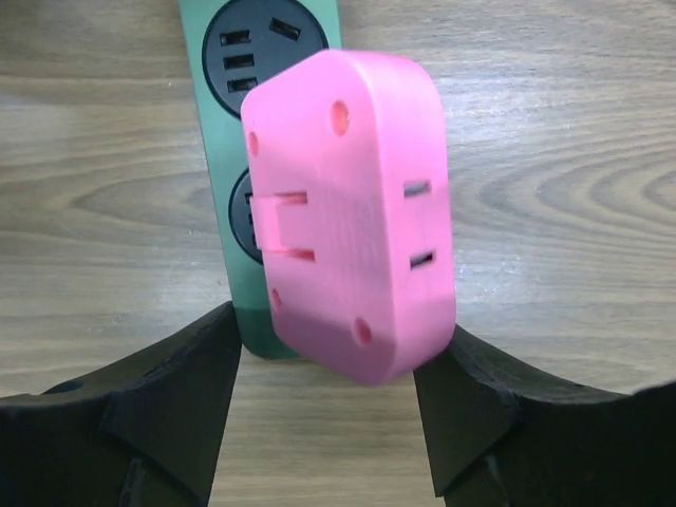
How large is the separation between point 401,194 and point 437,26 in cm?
10.5

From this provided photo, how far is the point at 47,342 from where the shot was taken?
0.555 feet

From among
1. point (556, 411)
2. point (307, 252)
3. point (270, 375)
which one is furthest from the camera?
point (270, 375)

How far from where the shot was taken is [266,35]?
11.8cm

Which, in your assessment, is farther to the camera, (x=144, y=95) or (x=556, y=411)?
(x=144, y=95)

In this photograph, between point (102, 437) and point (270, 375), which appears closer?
point (102, 437)

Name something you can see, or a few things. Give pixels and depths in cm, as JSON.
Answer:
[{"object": "pink plug", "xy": [354, 202], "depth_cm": 7.4}, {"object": "green power strip", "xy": [212, 127], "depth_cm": 12.5}]

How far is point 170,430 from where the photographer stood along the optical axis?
87 millimetres

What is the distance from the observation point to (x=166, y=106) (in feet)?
0.494

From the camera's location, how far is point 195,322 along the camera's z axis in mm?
122

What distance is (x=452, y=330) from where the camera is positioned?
8.5cm

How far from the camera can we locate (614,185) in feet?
0.508

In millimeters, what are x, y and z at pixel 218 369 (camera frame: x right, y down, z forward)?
(-35, 33, 121)

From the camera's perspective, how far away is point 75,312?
16.6 cm

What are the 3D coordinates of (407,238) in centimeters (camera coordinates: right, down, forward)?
(1.2, -0.3, 7.2)

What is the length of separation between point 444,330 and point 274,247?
0.045m

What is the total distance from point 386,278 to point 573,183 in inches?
4.64

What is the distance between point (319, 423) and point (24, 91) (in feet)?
0.556
